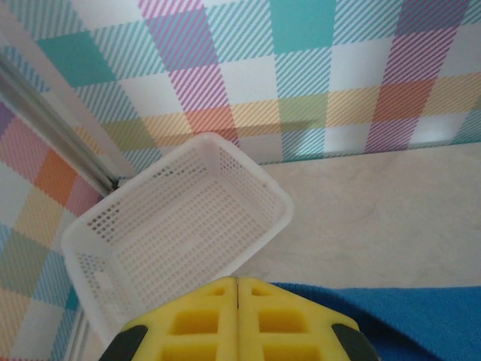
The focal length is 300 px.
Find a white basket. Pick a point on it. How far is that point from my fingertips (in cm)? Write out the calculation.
Where the fingertips would meet: at (238, 293), depth ≈ 9.3 cm
White basket: at (194, 216), depth ≈ 60.8 cm
Forward = object depth − fingertip depth = 60.8 − 9.3 = 51.5 cm
Right of the fingertips ≈ -8.7 cm
Down from the fingertips ≈ 3.6 cm
Distance = √(forward² + right² + down²) = √(51.5² + (-8.7)² + 3.6²) = 52.4 cm
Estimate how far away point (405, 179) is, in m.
0.576
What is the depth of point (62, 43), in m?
0.440
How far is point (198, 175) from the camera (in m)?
0.634
